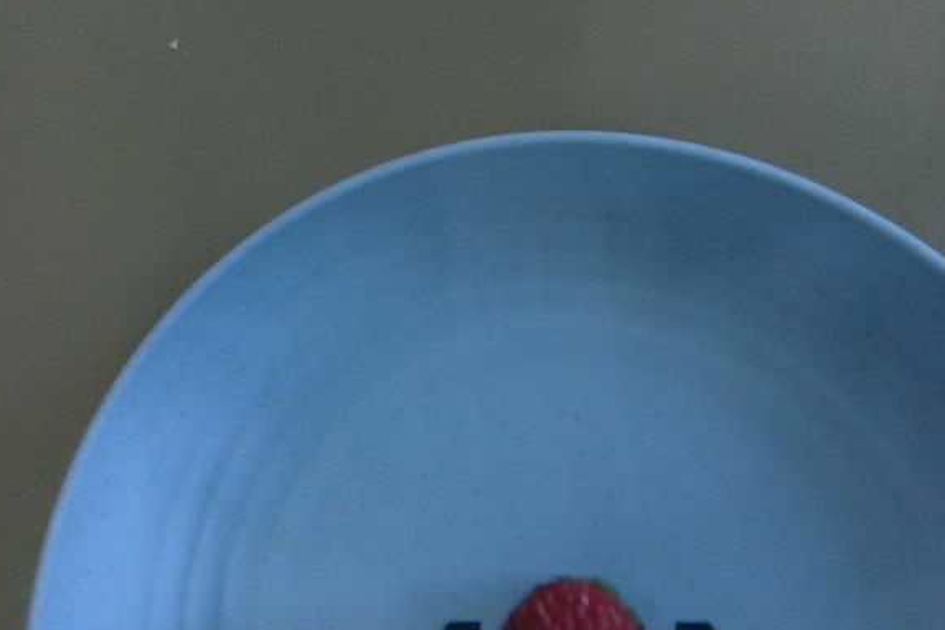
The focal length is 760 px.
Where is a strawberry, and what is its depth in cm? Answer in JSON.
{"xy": [566, 611], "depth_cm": 15.5}
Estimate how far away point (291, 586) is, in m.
0.179
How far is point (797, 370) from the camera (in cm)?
16.0
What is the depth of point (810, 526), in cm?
16.0
